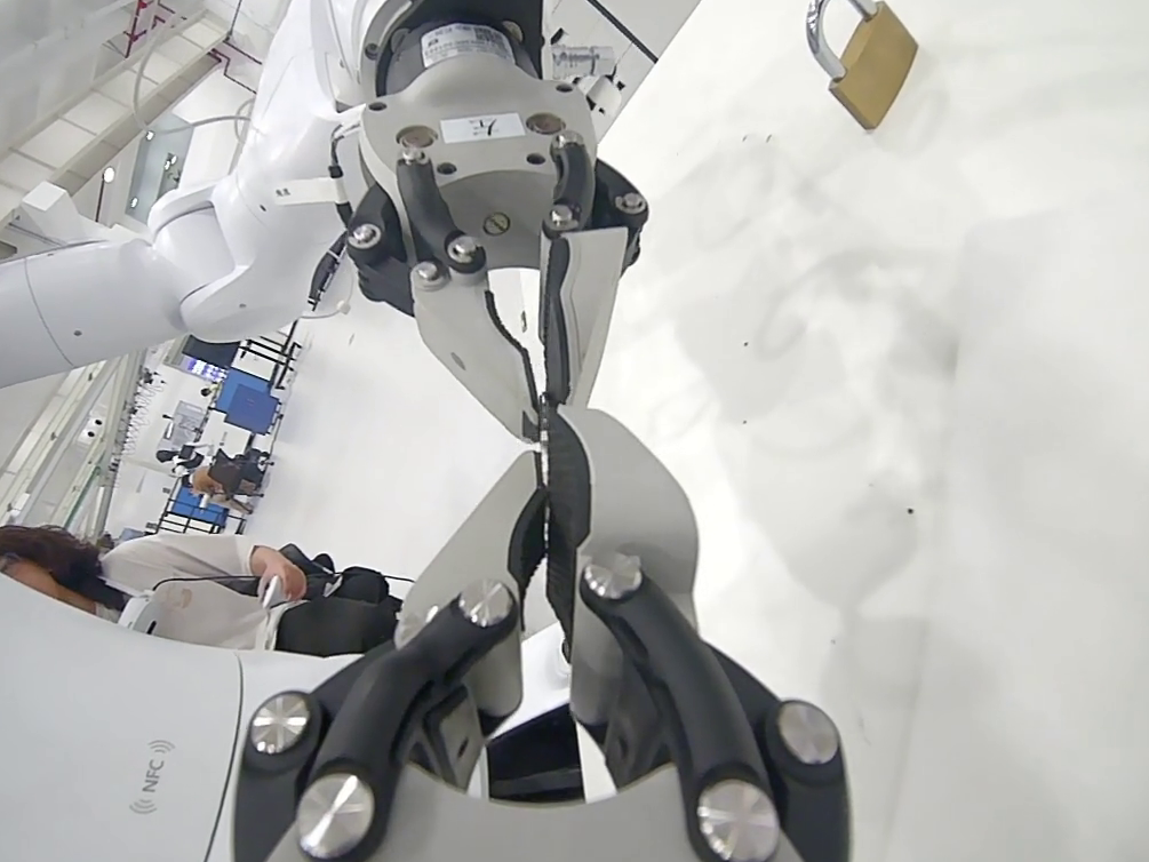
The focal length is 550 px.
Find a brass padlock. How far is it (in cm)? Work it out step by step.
Position in the image: (864, 47)
Edges: (828, 75), (896, 15)
Size in pixels = √((896 - 828)² + (75 - 15)²) = 91 px
True size ≈ 4.3 cm
Distance = focal length · true size / size in pixels = 550 · 4.3 / 91 = 26.0 cm
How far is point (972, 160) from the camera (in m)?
0.21
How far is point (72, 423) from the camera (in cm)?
454.2
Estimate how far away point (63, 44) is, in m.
4.09
